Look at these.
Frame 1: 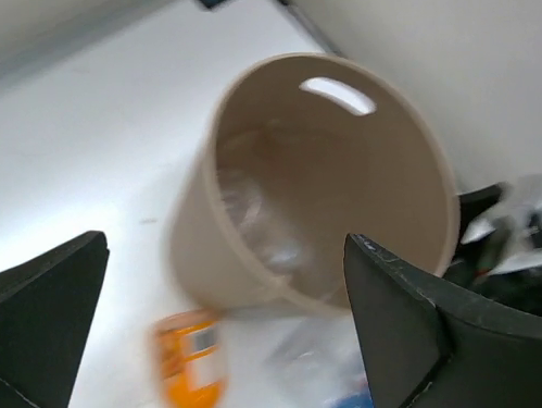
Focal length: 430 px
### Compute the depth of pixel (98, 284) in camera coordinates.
I'd estimate 5.5 in.

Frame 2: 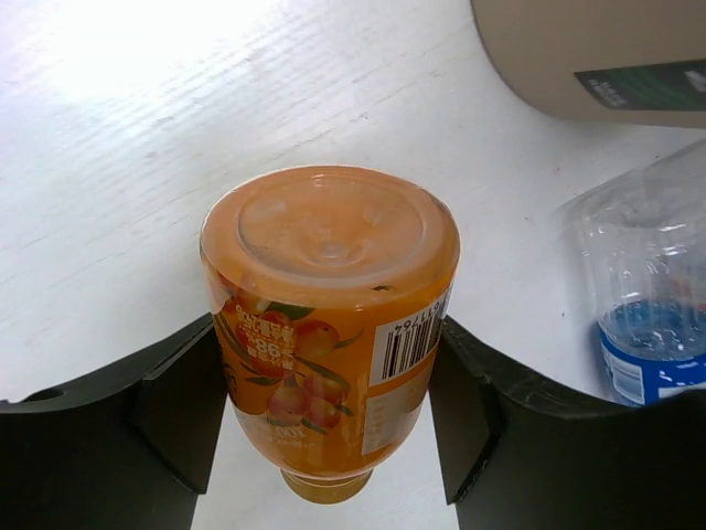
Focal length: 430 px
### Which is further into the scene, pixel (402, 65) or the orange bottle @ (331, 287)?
That would be pixel (402, 65).

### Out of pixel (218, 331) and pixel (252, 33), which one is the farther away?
Pixel (252, 33), by depth.

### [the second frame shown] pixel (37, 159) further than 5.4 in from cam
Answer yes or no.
Yes.

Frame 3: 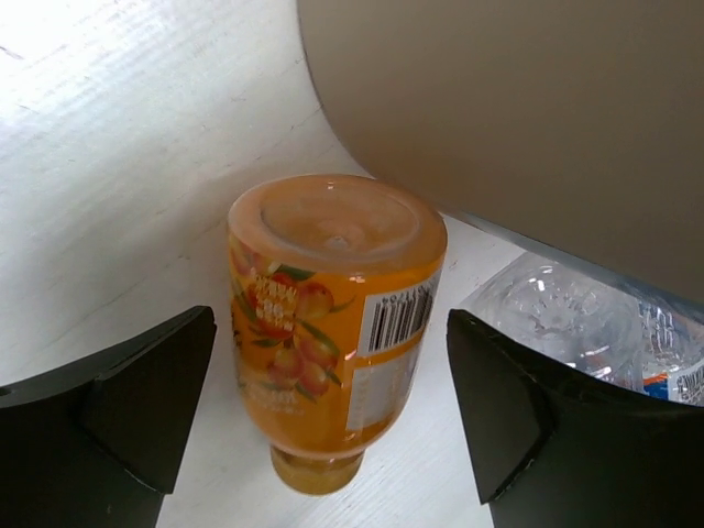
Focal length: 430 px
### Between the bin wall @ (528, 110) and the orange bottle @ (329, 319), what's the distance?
approx 2.4 in

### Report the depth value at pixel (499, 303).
Somewhere near 9.0 in.

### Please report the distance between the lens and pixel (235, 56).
Maybe 5.5 in.

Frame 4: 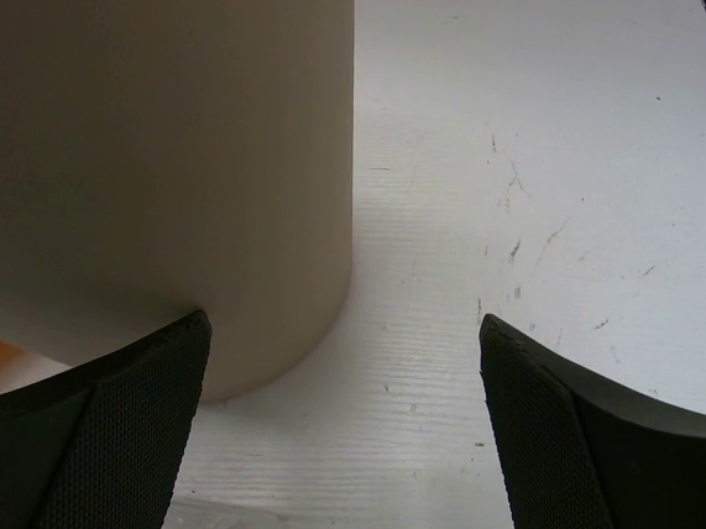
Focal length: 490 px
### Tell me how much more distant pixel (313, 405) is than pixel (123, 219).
The gap is 5.4 in.

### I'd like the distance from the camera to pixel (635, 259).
10.6 in.

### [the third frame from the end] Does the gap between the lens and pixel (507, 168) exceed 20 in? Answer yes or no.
No.

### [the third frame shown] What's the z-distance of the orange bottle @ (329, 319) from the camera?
4.0 in or so.

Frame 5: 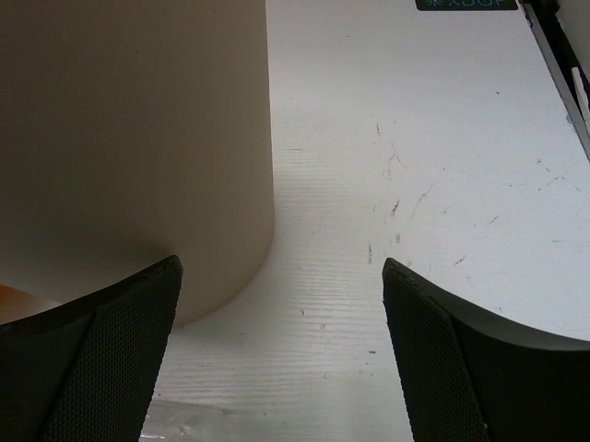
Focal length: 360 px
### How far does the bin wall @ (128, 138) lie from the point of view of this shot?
Depth: 3.7 in.

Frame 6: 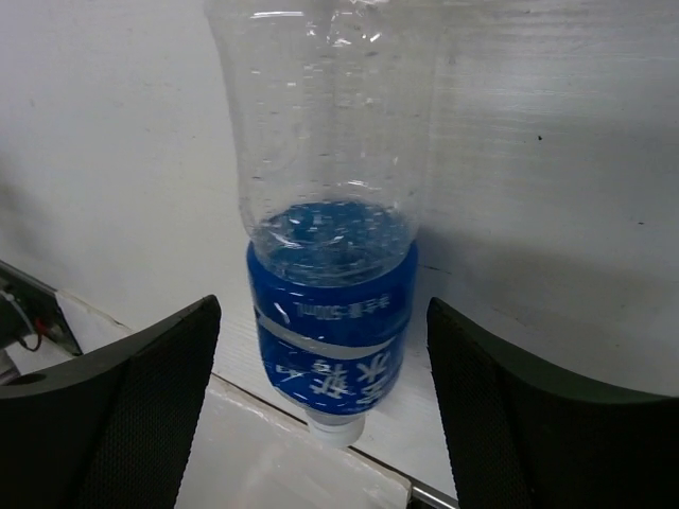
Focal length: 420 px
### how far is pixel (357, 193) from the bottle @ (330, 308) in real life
Looks like 2.5 in.

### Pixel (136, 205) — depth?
Approximately 11.0 in.

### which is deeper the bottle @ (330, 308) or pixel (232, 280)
Pixel (232, 280) is the farther one.

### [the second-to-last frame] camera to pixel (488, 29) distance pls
Roughly 14.9 in from the viewpoint.

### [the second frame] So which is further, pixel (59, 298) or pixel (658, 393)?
The farther one is pixel (658, 393).

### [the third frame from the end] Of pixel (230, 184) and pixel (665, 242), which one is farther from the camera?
I think pixel (665, 242).

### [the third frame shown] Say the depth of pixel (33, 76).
Its depth is about 4.7 in.

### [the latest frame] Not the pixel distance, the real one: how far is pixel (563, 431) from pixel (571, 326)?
About 4.5 in, straight-line.

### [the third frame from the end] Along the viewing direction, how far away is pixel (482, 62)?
Maybe 13.8 in.

